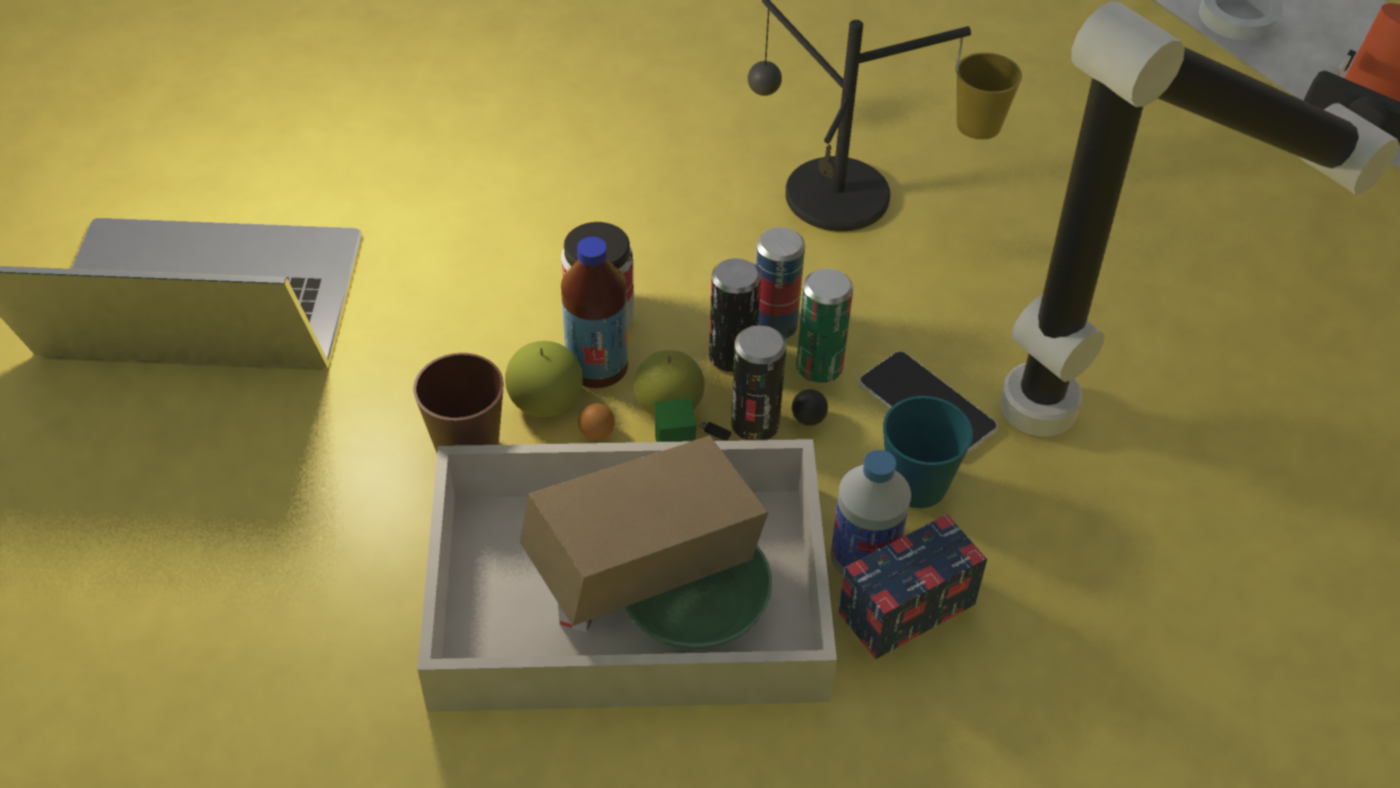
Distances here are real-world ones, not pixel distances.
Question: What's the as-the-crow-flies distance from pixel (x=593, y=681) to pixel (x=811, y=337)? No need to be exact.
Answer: It comes to 0.5 meters.

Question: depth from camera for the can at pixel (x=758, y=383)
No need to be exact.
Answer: About 1.6 meters from the camera.

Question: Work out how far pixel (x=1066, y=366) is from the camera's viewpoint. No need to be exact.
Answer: 1.6 meters from the camera.

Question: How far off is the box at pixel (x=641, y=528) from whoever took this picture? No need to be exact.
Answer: It's roughly 1.5 meters from the lens.

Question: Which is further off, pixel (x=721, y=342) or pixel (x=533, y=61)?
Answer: Pixel (x=533, y=61) is farther.

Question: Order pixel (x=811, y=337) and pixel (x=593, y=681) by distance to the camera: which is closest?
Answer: Pixel (x=593, y=681) is closest.

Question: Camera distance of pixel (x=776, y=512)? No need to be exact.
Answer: Roughly 1.6 meters from the viewpoint.

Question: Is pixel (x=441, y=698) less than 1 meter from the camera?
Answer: nope

